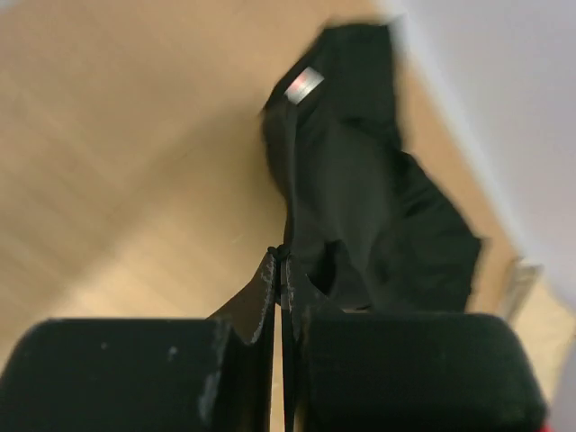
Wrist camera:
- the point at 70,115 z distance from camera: 12.2 inches.
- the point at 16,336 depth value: 11.3 inches.
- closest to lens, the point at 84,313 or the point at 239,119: The point at 84,313.
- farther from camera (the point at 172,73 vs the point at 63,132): The point at 172,73.
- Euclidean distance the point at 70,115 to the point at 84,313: 7.0 inches.
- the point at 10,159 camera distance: 11.3 inches.
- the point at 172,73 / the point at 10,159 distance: 6.5 inches.
